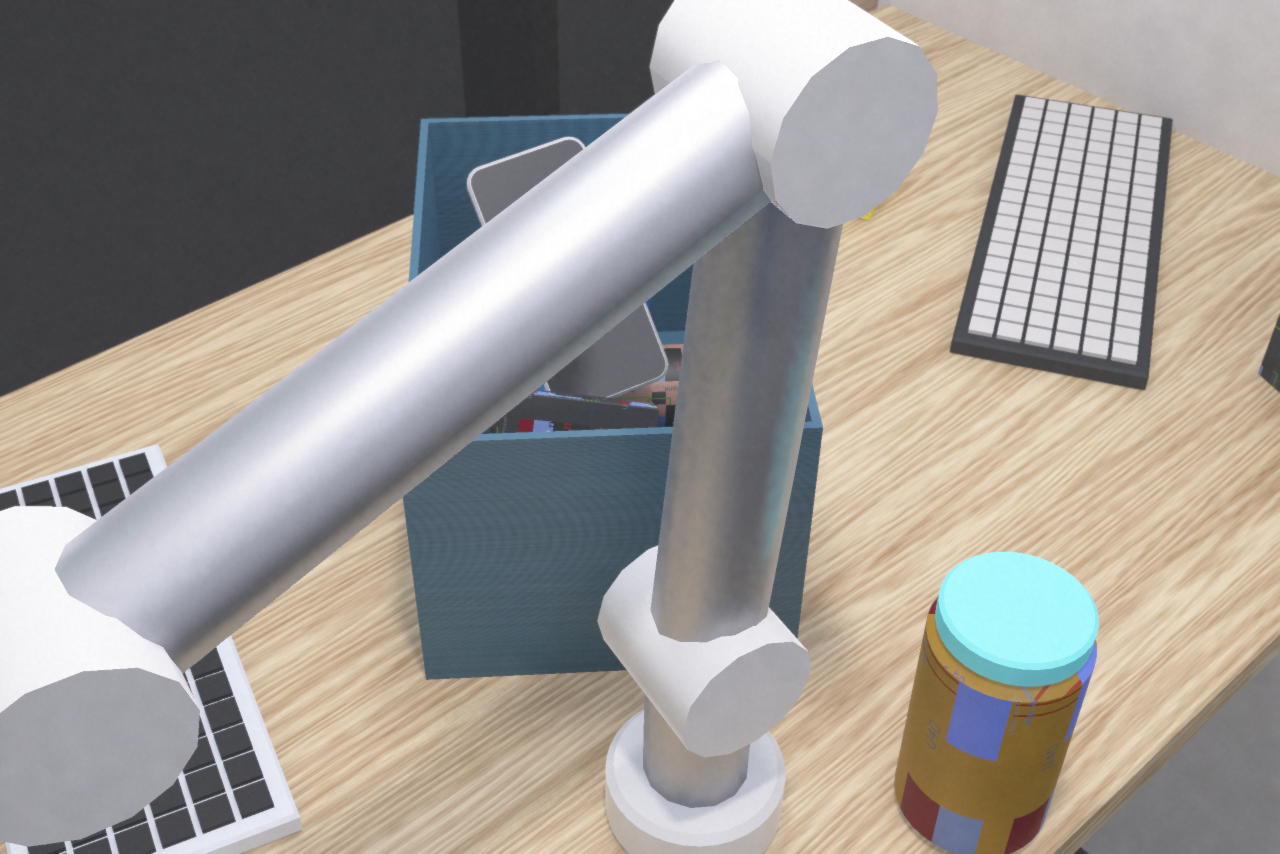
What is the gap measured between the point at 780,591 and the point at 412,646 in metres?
0.206

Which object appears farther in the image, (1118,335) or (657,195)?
(1118,335)

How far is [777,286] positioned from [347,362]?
0.158 meters

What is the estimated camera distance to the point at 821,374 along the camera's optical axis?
101.0 cm

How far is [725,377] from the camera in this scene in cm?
54.9

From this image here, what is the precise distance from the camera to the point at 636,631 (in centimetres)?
65.5

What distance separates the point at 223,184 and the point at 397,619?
2202 millimetres

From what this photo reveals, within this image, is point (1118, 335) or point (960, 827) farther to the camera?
point (1118, 335)

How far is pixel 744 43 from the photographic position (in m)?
0.476

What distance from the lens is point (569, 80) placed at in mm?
3188

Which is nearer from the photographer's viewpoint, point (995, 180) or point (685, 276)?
point (685, 276)

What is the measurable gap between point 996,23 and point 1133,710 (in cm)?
75.4

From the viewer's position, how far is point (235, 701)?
77.5 cm

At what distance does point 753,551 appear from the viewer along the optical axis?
60.4 centimetres

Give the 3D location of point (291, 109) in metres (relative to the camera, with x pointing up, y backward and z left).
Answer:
(0.650, -3.082, 0.714)

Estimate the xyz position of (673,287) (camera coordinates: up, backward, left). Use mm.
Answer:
(94, -1014, -23)

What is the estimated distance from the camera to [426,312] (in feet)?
1.471

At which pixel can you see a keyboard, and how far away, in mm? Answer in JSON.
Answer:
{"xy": [1070, 244], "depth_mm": 1105}
